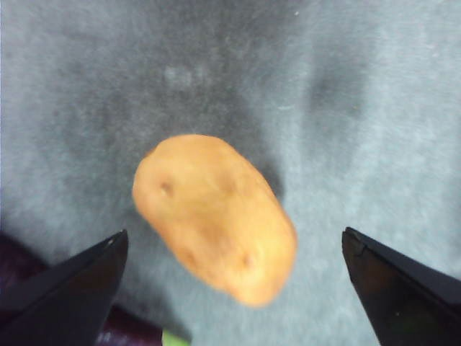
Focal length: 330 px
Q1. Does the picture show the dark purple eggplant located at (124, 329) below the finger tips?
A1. Yes.

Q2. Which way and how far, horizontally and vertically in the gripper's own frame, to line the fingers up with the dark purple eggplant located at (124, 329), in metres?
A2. In the gripper frame, pointing the fingers straight at the dark purple eggplant located at (124, 329) calls for a shift of 0.058 m to the left and 0.065 m down.

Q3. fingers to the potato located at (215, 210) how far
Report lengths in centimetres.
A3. I'd put it at 2.0 cm.

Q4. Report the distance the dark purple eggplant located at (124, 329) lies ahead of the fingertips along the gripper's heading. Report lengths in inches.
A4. 0.7 in or so.

